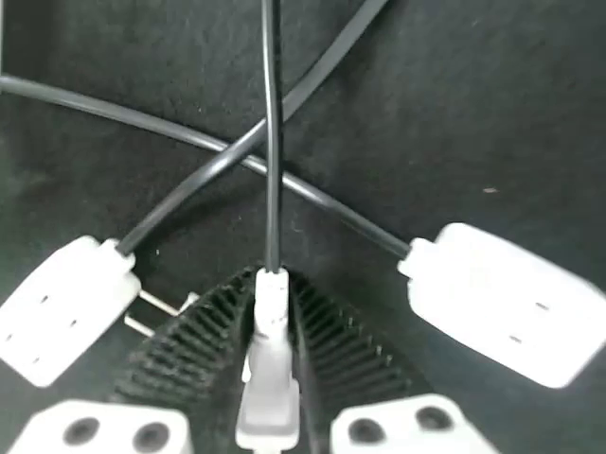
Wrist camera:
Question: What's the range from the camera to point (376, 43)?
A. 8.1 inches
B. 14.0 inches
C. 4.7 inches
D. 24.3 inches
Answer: C

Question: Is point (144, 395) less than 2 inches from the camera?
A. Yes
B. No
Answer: B

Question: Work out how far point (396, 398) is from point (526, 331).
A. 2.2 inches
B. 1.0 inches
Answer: A

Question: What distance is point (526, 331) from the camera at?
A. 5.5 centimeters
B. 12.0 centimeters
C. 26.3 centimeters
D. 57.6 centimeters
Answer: B

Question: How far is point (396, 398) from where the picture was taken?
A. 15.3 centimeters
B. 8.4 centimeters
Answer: B

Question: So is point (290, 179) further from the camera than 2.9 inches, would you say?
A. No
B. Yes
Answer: B

